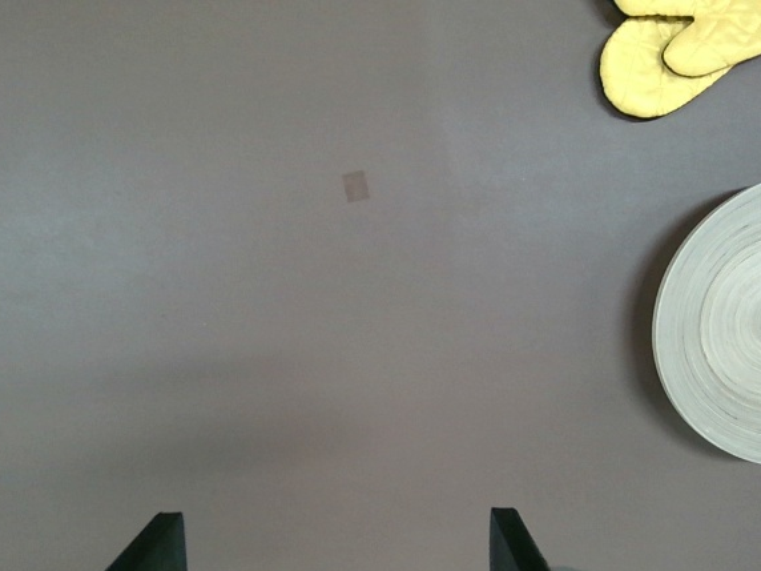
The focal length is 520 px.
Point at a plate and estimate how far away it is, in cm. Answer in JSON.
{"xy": [724, 305], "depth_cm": 52.9}
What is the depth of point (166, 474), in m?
0.58
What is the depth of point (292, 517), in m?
0.59
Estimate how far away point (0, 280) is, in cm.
56.2
